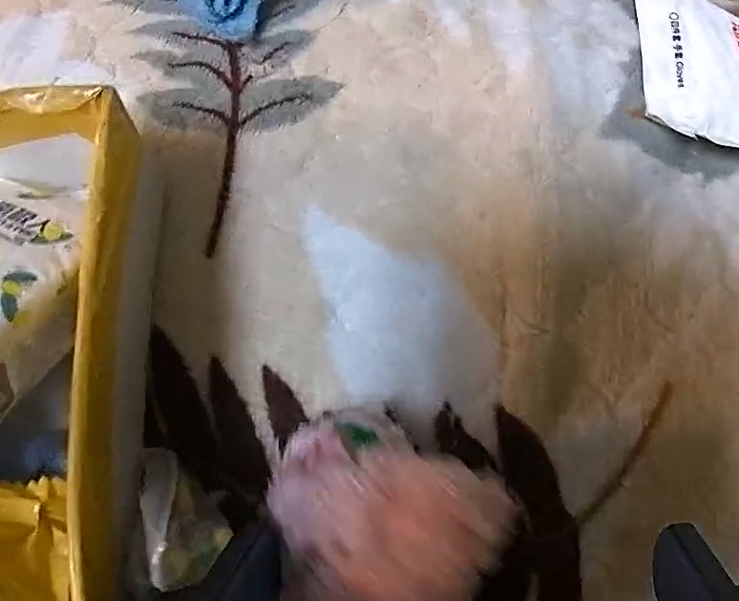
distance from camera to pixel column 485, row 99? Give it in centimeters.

About 15.6 cm.

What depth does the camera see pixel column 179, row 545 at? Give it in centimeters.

About 10.9 cm.

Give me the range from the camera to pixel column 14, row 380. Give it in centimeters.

About 9.9 cm.

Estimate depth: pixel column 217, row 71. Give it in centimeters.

About 16.3 cm.

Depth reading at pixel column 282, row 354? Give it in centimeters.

About 13.9 cm.

